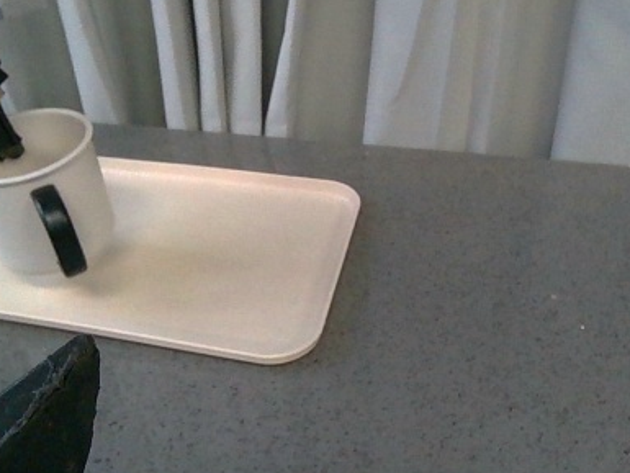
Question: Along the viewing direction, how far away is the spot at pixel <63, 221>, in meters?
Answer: 0.418

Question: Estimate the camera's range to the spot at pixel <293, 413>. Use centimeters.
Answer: 39.5

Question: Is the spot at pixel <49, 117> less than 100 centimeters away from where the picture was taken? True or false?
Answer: True

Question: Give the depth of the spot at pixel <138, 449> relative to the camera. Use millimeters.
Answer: 375

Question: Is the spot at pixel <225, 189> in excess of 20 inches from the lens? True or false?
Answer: True

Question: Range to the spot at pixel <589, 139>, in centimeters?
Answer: 62.8

